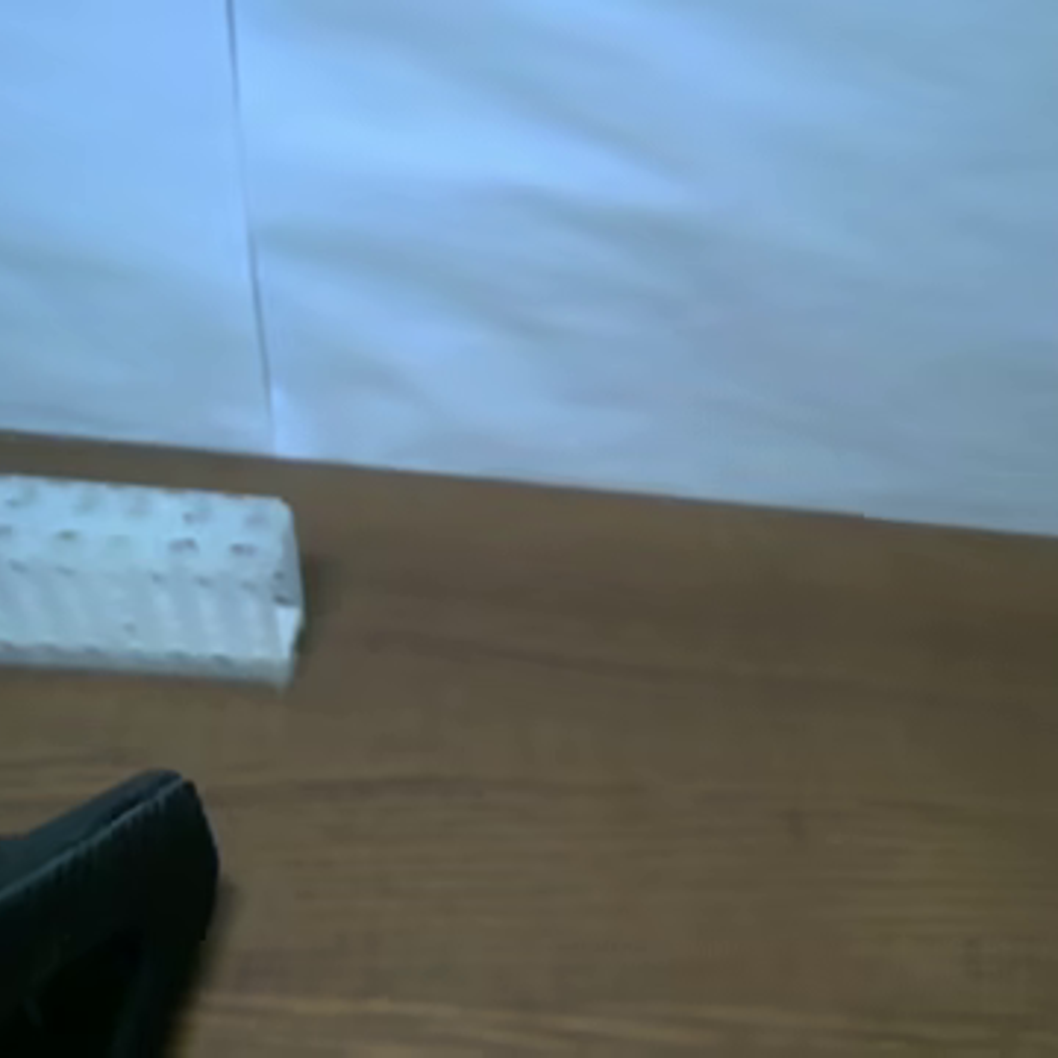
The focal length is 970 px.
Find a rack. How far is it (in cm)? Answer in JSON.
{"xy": [101, 577], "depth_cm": 49.2}
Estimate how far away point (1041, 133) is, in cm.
56.0
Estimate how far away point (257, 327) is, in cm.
63.1
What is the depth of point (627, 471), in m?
0.72
